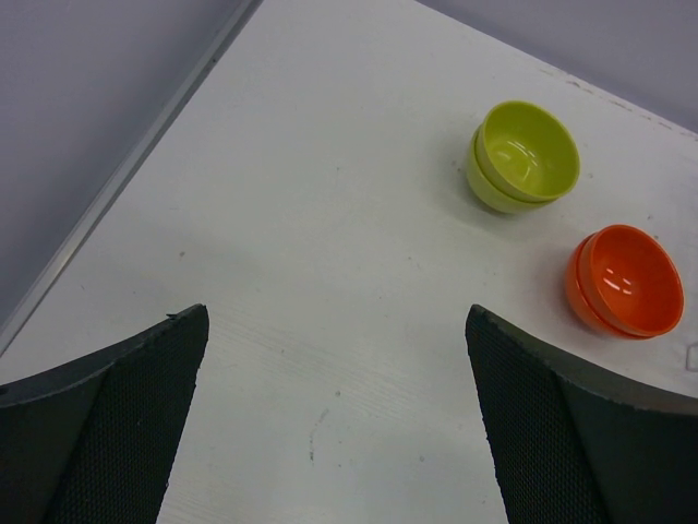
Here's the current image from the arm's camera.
How far does the camera sit from the surface at (x=574, y=134)? (Unit: cm) Roughly is fine.
=> About 55 centimeters
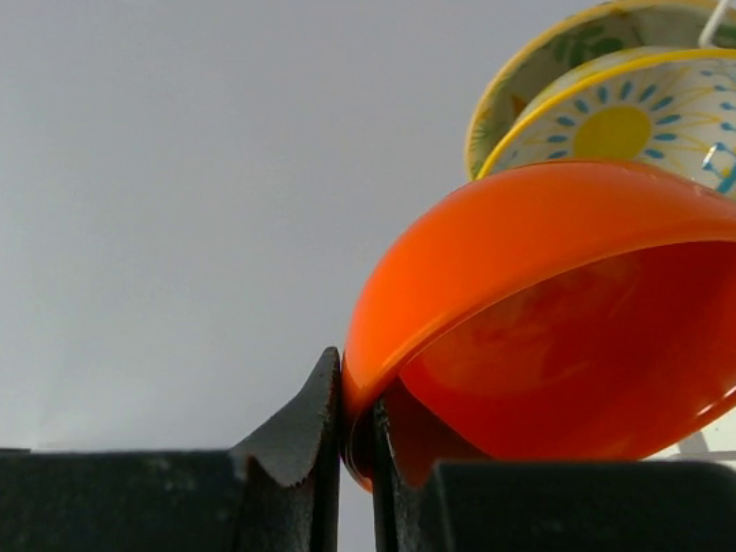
How far does the camera sit from the surface at (x=157, y=105)? (Unit: cm) Roughly is fine.
=> About 44 centimeters
